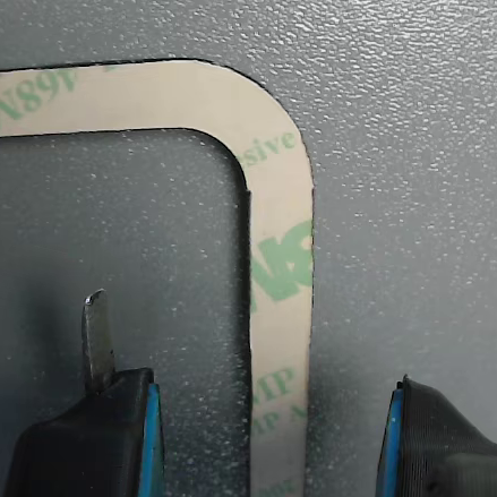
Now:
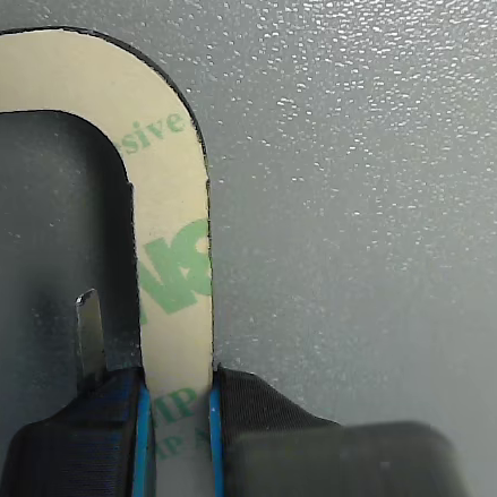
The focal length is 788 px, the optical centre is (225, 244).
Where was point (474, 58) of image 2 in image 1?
out of view
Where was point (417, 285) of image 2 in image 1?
[478, 297]
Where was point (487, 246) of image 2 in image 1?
out of view
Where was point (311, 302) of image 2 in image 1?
[384, 307]
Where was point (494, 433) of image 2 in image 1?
out of view
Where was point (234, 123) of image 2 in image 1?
[332, 134]
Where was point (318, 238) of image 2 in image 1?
[396, 246]
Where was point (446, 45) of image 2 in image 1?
out of view
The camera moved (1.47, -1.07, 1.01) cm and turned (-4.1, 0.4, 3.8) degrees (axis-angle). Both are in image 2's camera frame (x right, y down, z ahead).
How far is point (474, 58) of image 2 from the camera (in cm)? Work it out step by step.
Same point in image 1: out of view, so can't triangulate
Depth ≈ 12.0 cm
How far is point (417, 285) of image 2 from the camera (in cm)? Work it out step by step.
Same point in image 1: (478, 297)
Lens distortion: too large to triangulate
Depth ≈ 13.9 cm
